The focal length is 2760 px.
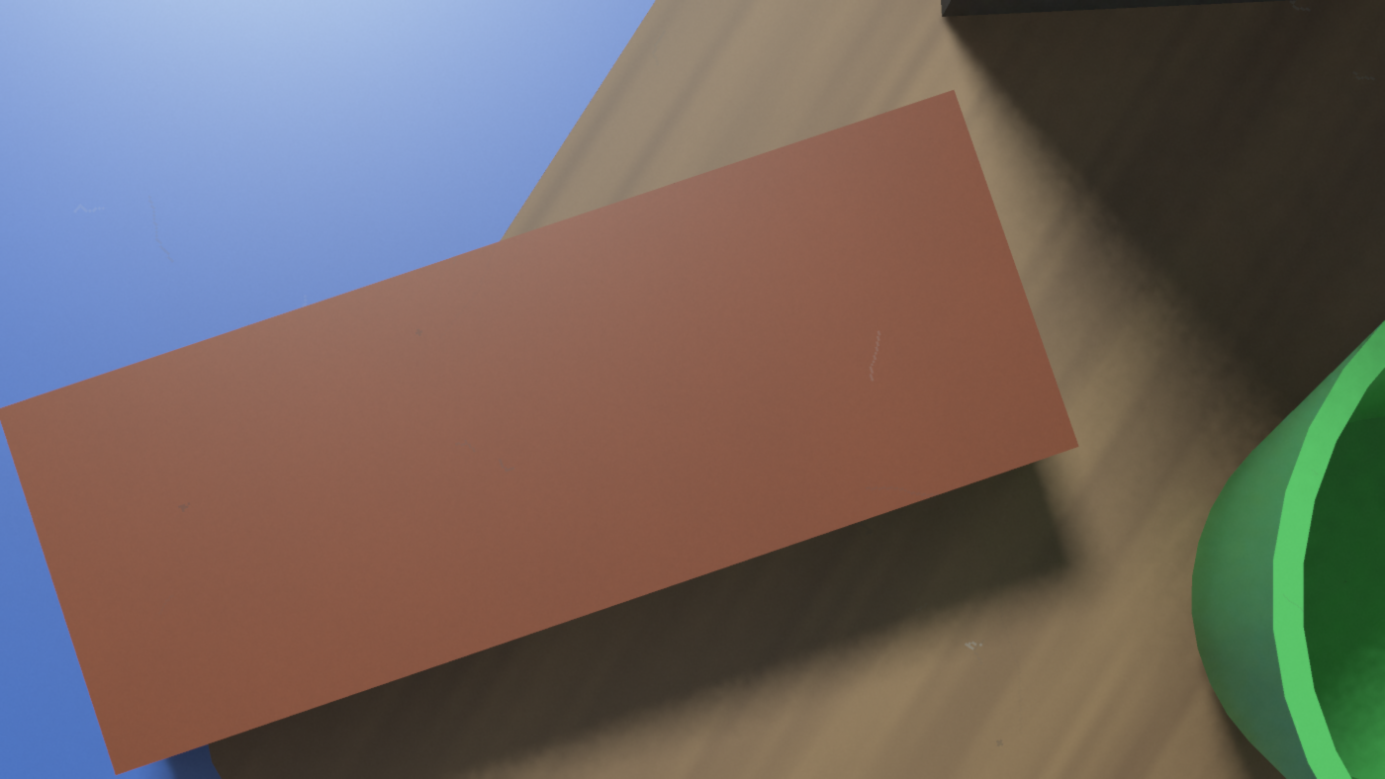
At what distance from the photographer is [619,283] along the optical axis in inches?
13.06

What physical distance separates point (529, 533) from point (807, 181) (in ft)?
0.18

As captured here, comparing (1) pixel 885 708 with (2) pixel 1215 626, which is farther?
(1) pixel 885 708

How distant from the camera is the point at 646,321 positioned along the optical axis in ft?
1.09

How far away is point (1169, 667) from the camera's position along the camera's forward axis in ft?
1.20

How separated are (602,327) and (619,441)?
0.54 inches

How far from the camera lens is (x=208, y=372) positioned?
330 mm

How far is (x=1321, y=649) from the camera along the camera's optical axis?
36.2 centimetres

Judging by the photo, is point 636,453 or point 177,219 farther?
point 177,219

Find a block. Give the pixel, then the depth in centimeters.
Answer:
(534, 431), 33.0 centimeters

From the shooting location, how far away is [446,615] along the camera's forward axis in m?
0.33

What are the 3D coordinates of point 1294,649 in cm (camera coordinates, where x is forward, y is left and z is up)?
(27.1, -5.9, -2.6)

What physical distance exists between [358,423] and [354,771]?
0.06 m

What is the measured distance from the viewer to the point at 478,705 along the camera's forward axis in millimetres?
363

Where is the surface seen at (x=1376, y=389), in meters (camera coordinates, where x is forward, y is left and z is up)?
(0.337, -0.083, 0.000)

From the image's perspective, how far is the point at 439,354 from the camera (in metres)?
0.33
